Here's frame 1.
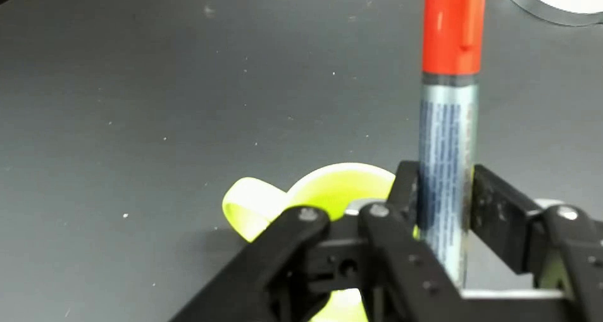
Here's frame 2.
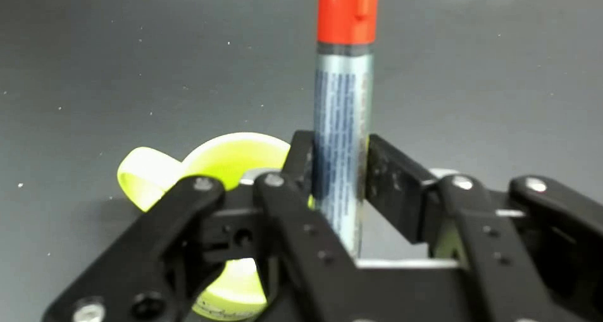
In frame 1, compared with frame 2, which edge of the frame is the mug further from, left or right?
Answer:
left
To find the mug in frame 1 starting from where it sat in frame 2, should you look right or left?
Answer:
right
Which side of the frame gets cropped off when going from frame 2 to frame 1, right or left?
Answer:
right
